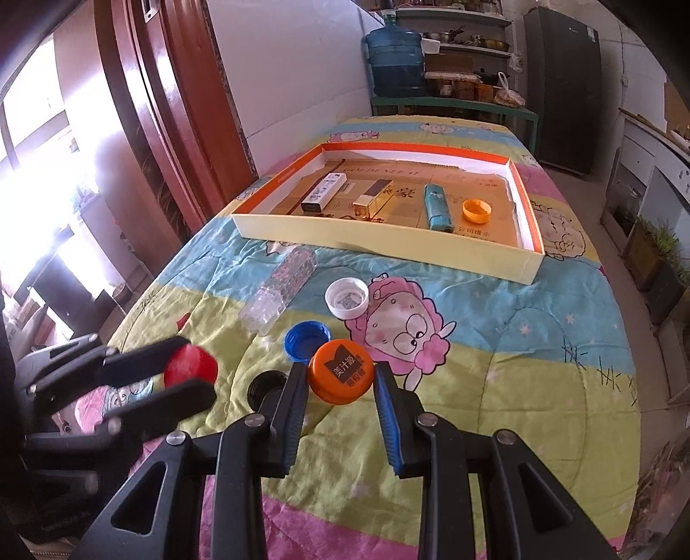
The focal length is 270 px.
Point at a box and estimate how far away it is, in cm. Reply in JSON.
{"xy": [379, 193], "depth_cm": 25.8}
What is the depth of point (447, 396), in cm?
13.8
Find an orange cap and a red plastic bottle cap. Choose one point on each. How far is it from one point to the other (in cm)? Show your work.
Orange cap: at (341, 368), depth ≈ 11.3 cm
Red plastic bottle cap: at (190, 362), depth ≈ 10.6 cm
Gap across the image ≈ 7.0 cm
Depth gap = 11.3 - 10.6 = 0.7 cm
Straight-line distance = sqrt(gap across the image^2 + depth gap^2) = sqrt(7.0^2 + 0.7^2) = 7.0 cm
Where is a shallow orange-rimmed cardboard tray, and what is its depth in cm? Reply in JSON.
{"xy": [518, 263], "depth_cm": 16.8}
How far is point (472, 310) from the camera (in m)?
0.172
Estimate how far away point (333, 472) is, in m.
0.120
